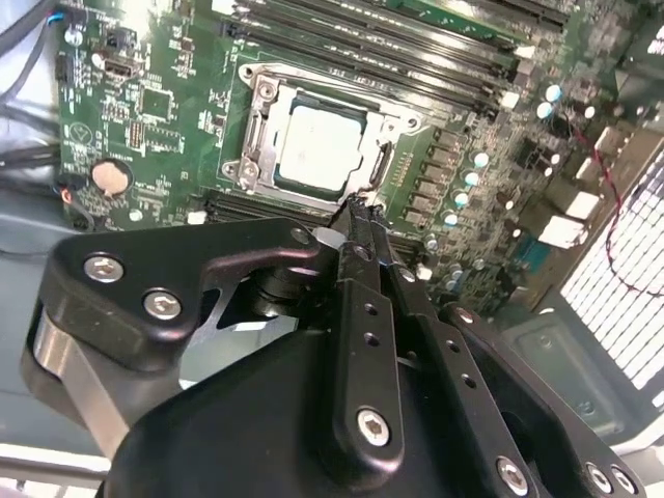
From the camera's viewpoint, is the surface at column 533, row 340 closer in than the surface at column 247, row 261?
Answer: no
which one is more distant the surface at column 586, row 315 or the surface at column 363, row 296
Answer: The surface at column 586, row 315 lies farther out.
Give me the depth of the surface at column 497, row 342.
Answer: 111 mm, roughly.
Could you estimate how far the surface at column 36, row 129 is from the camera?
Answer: 243 mm from the camera.
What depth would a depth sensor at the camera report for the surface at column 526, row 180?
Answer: The camera is 252 mm from the surface at column 526, row 180.
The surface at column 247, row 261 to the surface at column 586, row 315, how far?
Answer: Best guess: 213 mm.
